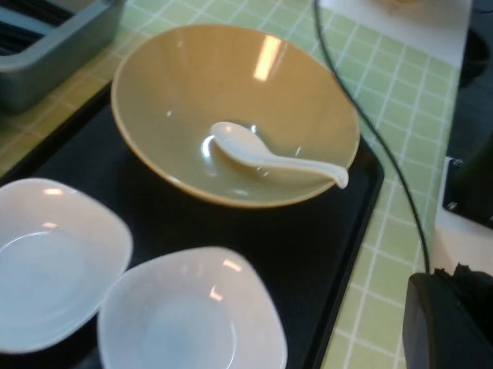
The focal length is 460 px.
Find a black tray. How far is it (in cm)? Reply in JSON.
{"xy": [298, 240], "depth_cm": 43.6}
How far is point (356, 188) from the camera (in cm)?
49.3
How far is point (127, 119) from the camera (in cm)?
38.1
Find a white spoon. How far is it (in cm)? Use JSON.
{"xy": [236, 140], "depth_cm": 46.0}
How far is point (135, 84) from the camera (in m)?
0.414
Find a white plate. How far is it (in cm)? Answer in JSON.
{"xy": [38, 244], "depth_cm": 36.7}
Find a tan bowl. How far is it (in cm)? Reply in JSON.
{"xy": [211, 73], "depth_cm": 48.5}
